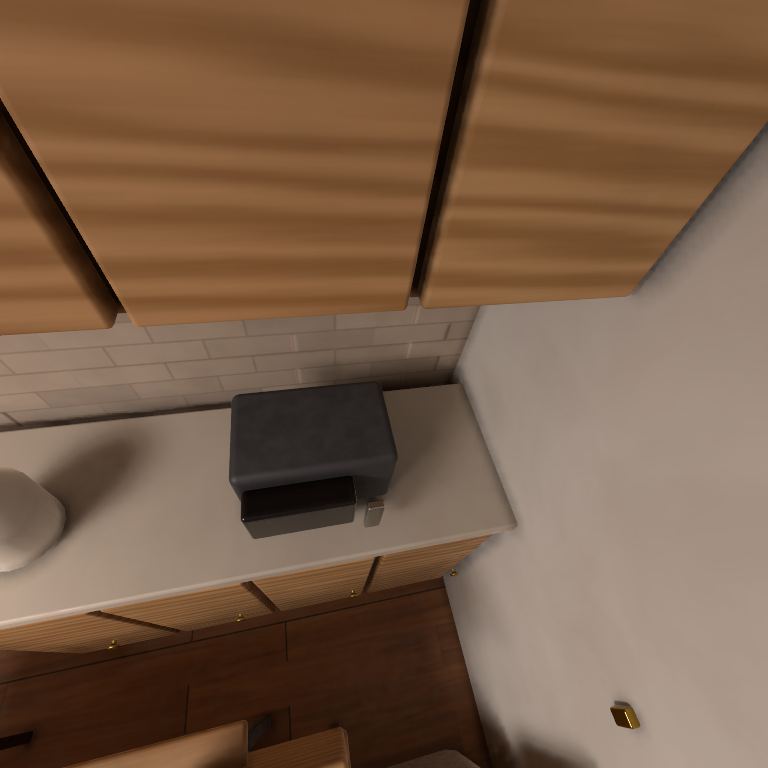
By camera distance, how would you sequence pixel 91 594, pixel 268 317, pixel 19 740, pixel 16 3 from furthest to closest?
pixel 19 740, pixel 91 594, pixel 268 317, pixel 16 3

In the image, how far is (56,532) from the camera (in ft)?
2.976

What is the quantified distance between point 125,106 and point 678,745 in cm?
110.1

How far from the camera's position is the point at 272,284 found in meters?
0.440

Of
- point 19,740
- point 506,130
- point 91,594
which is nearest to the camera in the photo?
point 506,130

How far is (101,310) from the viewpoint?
1.399 ft

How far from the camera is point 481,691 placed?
1.446 m

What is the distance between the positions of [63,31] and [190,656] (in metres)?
1.903

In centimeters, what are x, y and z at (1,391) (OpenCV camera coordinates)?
(-104.6, 2.1, 103.7)

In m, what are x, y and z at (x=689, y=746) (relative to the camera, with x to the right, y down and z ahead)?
(0.485, 0.575, 0.602)

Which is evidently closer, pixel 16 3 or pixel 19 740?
pixel 16 3

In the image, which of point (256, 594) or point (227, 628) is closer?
point (256, 594)

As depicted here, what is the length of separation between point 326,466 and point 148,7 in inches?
29.02

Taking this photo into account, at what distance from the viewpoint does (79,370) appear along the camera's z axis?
103.2 cm

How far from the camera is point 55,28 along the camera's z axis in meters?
0.247

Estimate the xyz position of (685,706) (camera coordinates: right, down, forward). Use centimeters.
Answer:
(47.8, 51.2, 60.2)

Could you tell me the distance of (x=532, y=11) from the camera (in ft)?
0.945

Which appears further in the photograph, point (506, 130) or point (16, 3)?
point (506, 130)

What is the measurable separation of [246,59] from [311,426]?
0.710 metres

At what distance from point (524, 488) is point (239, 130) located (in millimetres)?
977

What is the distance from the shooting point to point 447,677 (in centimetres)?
155.4

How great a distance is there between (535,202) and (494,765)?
1888 mm

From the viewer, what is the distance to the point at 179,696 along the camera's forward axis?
4.705 feet
